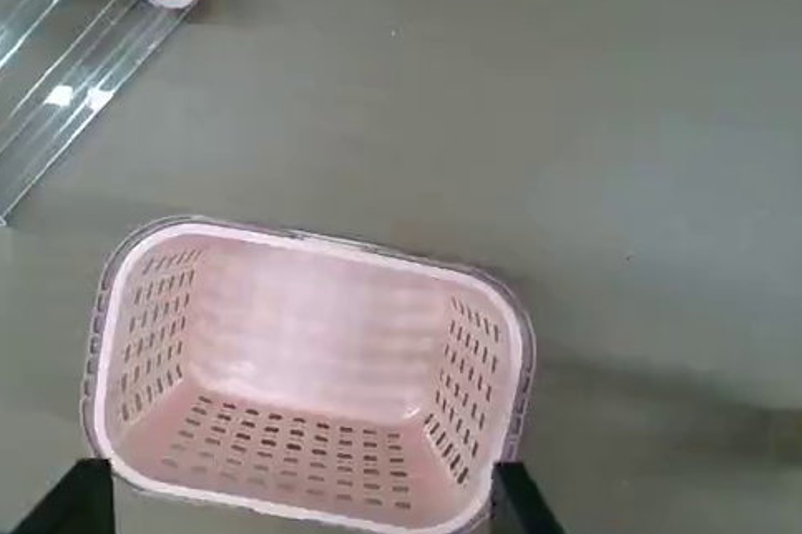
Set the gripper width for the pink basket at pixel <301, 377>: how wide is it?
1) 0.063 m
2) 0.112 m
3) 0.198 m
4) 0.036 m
3)
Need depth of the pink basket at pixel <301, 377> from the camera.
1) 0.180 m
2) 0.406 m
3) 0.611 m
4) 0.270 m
3)
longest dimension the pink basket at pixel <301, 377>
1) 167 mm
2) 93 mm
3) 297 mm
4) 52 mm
3)
